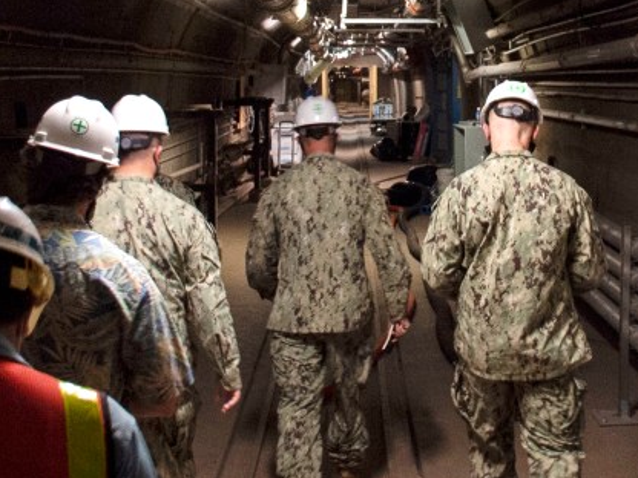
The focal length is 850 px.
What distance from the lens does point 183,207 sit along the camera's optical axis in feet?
10.5

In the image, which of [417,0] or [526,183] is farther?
[417,0]

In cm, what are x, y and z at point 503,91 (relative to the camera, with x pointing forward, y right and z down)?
(333, 72, -58)

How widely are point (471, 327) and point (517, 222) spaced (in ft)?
1.39

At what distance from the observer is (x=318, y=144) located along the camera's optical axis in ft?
13.2

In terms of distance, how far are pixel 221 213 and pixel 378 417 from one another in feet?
25.6

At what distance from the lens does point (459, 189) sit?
3265 millimetres

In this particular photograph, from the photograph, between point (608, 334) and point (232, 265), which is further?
point (232, 265)

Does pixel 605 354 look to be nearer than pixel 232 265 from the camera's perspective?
Yes

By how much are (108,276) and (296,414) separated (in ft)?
5.23

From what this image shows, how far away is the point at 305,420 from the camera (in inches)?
148

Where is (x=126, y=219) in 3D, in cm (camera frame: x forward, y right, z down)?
(310, -71, -7)

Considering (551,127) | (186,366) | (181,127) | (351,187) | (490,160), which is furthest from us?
(181,127)

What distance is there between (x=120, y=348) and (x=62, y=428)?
1.36 meters

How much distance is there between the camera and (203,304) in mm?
3169

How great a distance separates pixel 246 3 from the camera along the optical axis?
12675 millimetres

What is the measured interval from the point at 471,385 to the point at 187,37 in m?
8.43

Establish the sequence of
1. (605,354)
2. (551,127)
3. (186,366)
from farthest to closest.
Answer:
(551,127) > (605,354) > (186,366)

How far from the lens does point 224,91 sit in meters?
14.4

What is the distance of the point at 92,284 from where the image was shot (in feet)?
7.87

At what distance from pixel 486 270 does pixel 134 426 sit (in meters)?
2.09

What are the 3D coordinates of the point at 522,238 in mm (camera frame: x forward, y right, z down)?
(3108, 737, -5)

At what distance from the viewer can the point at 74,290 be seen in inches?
94.1
